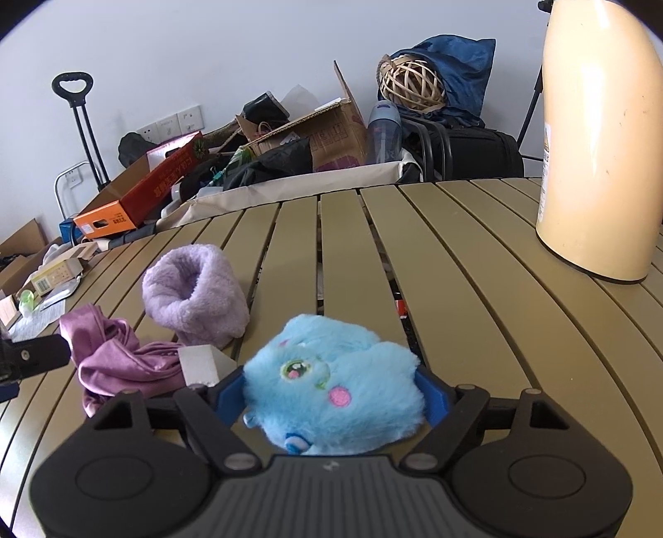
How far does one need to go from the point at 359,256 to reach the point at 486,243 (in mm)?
125

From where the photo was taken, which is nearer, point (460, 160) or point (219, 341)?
point (219, 341)

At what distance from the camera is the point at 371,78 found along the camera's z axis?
0.784 meters

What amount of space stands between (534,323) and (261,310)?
0.669 ft

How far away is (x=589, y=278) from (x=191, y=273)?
334mm

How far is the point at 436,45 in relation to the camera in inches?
24.47

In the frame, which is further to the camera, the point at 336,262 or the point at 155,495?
the point at 336,262

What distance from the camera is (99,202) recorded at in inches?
23.48

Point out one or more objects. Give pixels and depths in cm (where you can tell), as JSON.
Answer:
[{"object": "smooth cream jug", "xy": [600, 145]}, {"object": "round blue plush toy", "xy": [331, 387], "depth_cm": 11.3}, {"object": "slatted olive table", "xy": [476, 289], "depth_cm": 22.1}, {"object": "white foam block", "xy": [199, 364], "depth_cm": 14.8}, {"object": "crumpled satin purple cloth", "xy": [111, 355], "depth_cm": 14.2}, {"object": "fuzzy lilac cuff", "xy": [194, 294], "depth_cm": 18.0}]

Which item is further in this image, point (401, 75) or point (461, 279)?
point (401, 75)

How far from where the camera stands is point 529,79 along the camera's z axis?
724mm

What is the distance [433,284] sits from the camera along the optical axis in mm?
231

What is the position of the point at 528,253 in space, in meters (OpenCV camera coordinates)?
(0.182, -0.042, 0.244)

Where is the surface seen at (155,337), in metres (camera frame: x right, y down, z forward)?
(-0.153, 0.034, 0.234)

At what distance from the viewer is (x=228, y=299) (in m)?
0.197

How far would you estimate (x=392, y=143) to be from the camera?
21.17 inches

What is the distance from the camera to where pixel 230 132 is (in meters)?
0.771

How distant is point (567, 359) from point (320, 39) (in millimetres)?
1029
